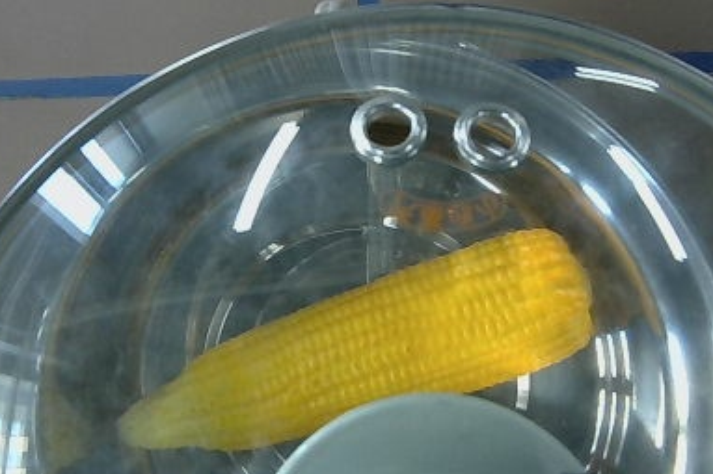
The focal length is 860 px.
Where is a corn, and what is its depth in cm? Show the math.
Location: (468, 318)
Opposite edges: (125, 441), (585, 279)
Size in pixels = sqrt((585 - 125)**2 + (441 - 279)**2) = 488 px
Real size ~ 15.3 cm
Depth = focal length * real size / size in pixels = 860 * 15.3 / 488 = 27.0 cm
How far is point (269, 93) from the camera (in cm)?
24.4
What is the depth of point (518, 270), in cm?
28.3
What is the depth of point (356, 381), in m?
0.279
